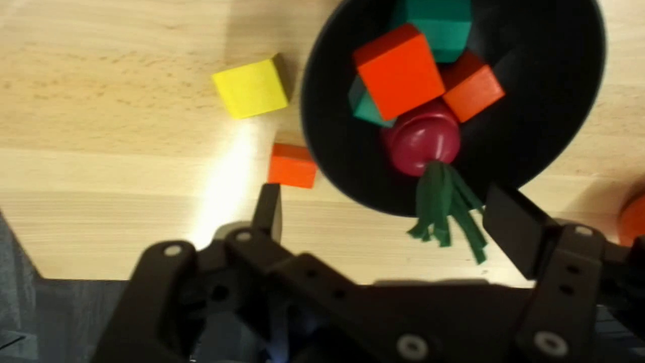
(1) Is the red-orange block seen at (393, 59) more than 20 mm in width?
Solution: Yep
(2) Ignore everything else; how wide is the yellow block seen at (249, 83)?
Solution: Approximately 39 mm
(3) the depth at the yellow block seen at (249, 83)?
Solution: Approximately 231 mm
